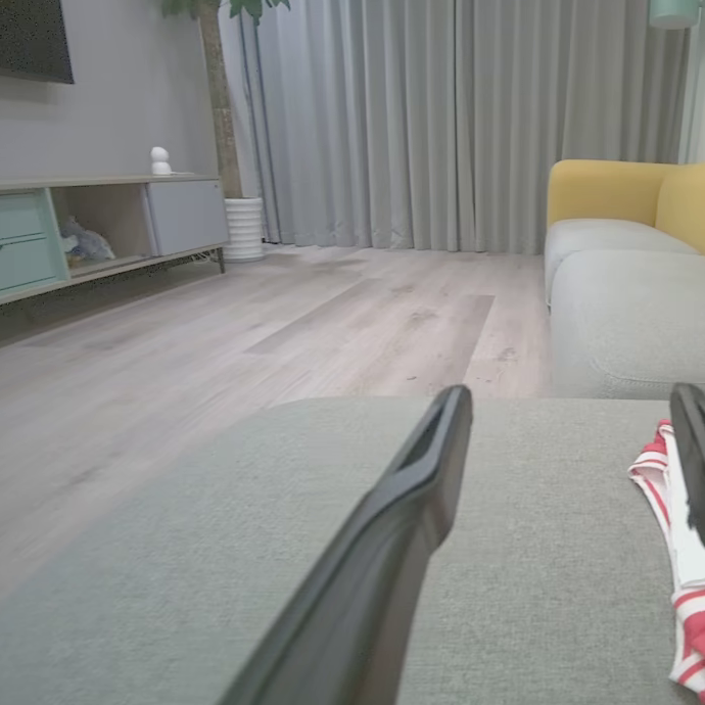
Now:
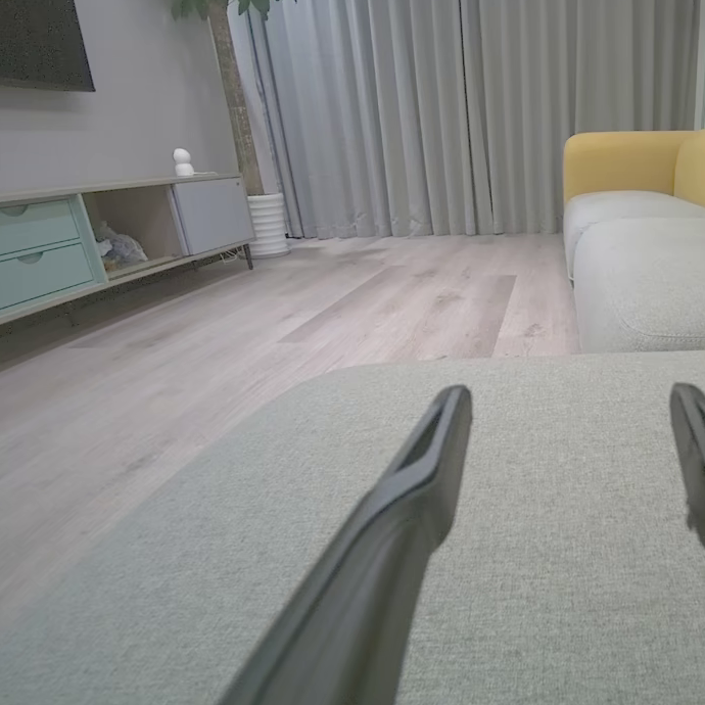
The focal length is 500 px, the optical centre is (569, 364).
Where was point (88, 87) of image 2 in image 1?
[67, 79]
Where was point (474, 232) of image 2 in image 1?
[455, 249]
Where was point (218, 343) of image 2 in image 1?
[180, 350]
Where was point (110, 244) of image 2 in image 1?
[77, 240]
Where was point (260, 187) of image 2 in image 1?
[238, 190]
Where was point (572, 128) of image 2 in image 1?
[559, 151]
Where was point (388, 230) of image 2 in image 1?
[368, 241]
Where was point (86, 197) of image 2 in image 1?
[54, 192]
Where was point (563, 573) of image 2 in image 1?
[499, 666]
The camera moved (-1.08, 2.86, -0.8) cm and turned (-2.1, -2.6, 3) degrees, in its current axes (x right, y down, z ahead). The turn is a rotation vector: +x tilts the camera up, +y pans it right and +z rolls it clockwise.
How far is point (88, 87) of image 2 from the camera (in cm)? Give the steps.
In image 1: (67, 79)
Lens distortion: too large to triangulate
Depth ~ 190.3 cm
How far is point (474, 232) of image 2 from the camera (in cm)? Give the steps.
In image 1: (455, 249)
Lens distortion: small
Corrected for the turn = (455, 249) rotated by (2.1, 2.6, -3) degrees = (471, 236)
Parallax in y = 236 - 232 = 4 px, too small to triangulate
Depth ~ 369.0 cm
